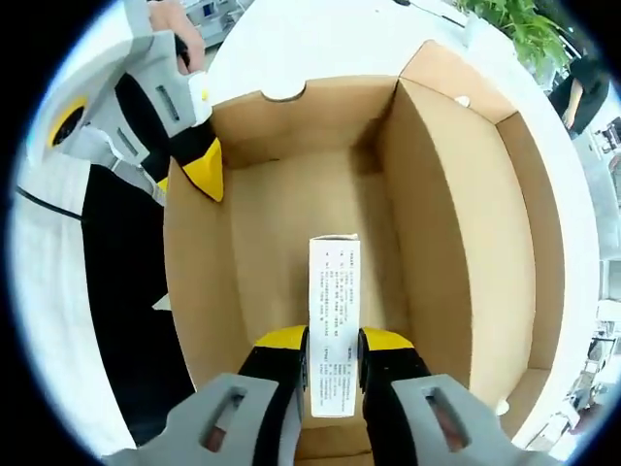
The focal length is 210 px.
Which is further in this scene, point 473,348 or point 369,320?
point 369,320

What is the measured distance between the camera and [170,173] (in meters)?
0.095

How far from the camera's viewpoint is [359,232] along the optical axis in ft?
0.576

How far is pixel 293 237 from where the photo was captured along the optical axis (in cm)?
17.5

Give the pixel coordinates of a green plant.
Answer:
(514, 28)

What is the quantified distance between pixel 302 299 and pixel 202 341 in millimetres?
89

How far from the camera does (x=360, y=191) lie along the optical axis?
18.1cm

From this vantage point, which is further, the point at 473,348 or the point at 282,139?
the point at 282,139

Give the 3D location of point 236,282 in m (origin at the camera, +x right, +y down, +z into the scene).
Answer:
(-0.080, 0.039, 0.167)

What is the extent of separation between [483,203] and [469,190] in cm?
1.7

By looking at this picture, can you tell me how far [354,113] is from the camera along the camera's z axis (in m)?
0.132

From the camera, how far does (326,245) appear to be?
0.373 ft

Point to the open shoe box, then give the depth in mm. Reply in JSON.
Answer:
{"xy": [456, 243], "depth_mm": 89}

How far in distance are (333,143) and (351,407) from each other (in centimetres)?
20.5

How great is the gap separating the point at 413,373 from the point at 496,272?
0.084 m

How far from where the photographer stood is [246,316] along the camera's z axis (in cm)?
16.4

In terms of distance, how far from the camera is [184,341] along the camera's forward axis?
8.5 centimetres

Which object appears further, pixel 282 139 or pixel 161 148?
pixel 282 139

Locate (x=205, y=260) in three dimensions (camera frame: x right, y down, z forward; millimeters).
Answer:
(-86, 16, 127)
